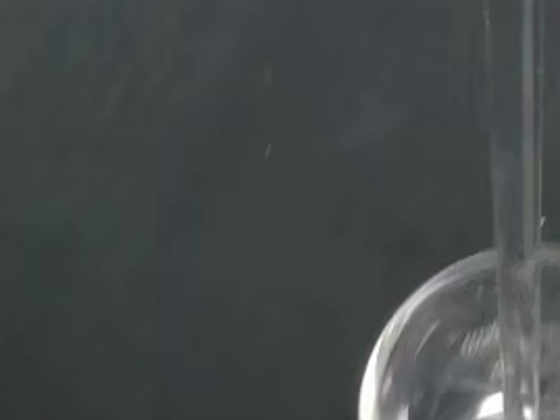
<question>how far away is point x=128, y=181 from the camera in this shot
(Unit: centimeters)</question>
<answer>41.5 centimeters.</answer>
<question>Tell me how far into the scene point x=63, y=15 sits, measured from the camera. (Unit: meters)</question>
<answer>0.464 meters.</answer>
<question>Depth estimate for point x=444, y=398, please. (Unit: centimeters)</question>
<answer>29.1 centimeters.</answer>
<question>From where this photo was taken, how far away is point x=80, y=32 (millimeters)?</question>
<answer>458 millimeters.</answer>
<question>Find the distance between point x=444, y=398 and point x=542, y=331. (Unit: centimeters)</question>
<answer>2.8 centimeters.</answer>
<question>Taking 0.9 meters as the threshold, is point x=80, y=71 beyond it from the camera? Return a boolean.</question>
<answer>False</answer>
